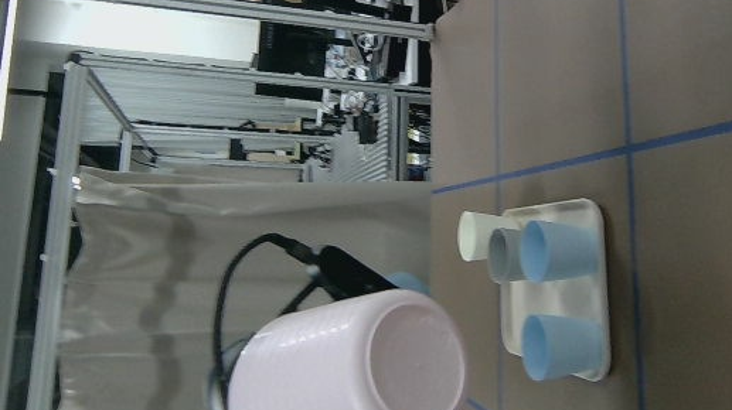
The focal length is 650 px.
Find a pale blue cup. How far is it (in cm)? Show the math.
Position in the image: (561, 347)
Edges: (523, 348), (602, 348)
Apparent span = 602 - 523 = 79 px
Actual span ~ 9.6 cm
Distance = focal length * actual span / apparent span = 650 * 9.6 / 79 = 79.0 cm
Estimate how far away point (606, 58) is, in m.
0.831
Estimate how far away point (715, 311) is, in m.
0.617
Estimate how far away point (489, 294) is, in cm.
114.0
